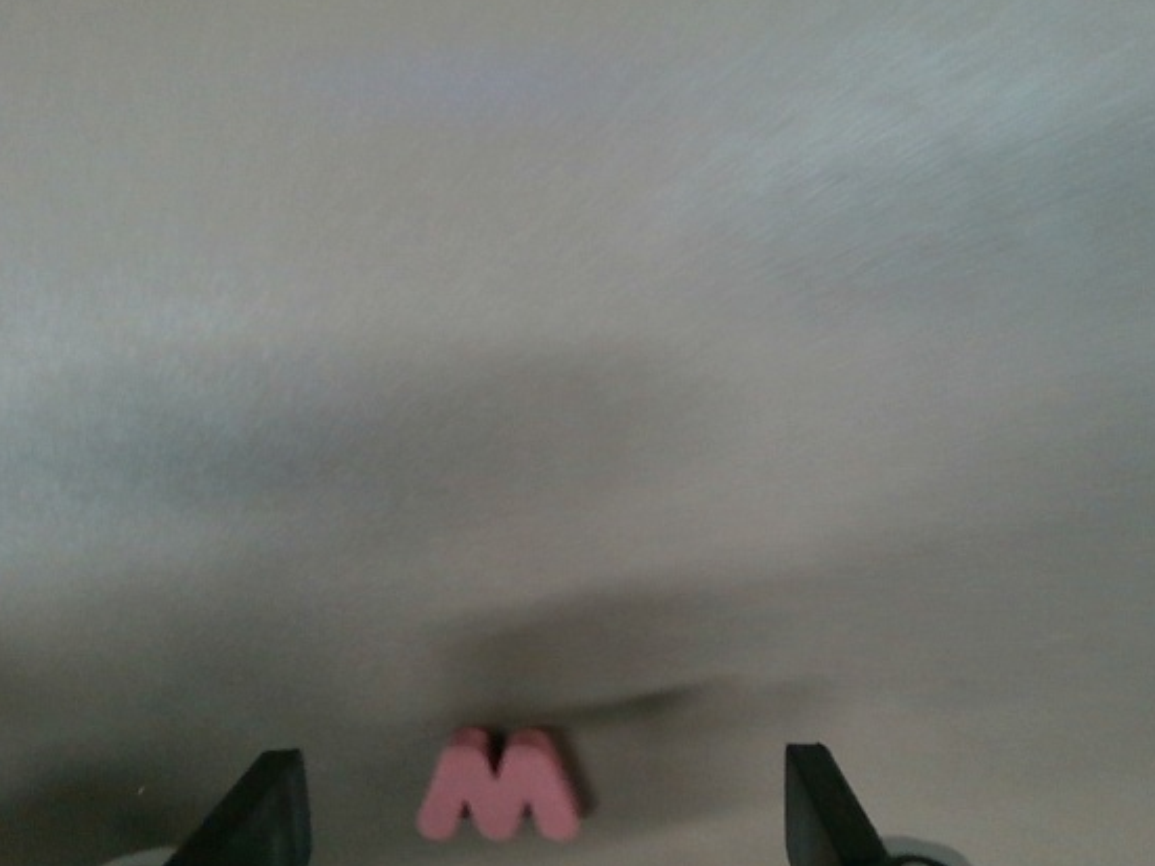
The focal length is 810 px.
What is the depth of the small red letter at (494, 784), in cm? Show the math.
True size ≈ 3.1 cm
Edge pixels: (430, 784), (571, 784)
Size in pixels = 571 - 430 = 141 px
Distance = focal length × true size / size in pixels = 810 × 3.1 / 141 = 17.8 cm
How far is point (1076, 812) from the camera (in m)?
0.186
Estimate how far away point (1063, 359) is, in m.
0.167
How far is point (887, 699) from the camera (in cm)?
18.1
